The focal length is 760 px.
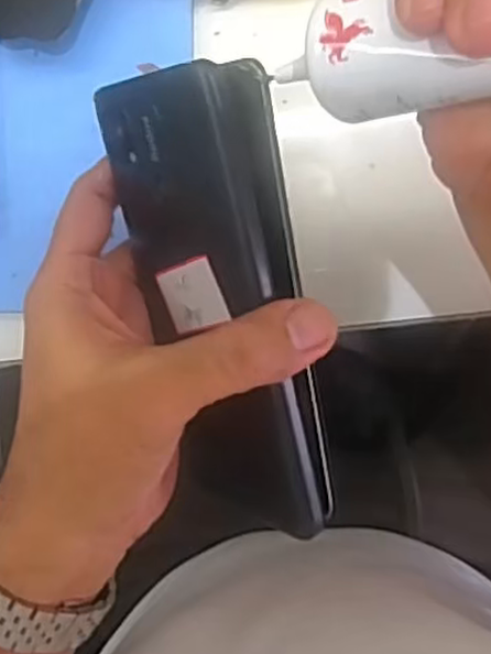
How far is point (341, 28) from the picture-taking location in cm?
19.9

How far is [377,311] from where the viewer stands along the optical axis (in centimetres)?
36.4

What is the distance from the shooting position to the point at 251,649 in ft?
1.176

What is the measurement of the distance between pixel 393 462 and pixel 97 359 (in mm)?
336

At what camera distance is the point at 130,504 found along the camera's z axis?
0.254m

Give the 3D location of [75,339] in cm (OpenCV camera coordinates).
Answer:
(-5.8, 0.4, 25.5)

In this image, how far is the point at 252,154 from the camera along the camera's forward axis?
0.784 feet

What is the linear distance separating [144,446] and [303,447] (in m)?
0.057

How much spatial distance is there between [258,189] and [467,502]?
0.371 metres

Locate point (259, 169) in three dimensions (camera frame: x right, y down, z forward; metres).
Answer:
(0.004, -0.051, 0.241)

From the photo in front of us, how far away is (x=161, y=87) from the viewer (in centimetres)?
24.4

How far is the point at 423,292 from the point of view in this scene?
36.2 cm

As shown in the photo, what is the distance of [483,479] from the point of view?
21.92 inches

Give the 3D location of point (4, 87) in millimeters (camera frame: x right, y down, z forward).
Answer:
(-120, -120, 359)

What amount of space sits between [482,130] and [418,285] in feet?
0.529

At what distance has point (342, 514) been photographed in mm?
511
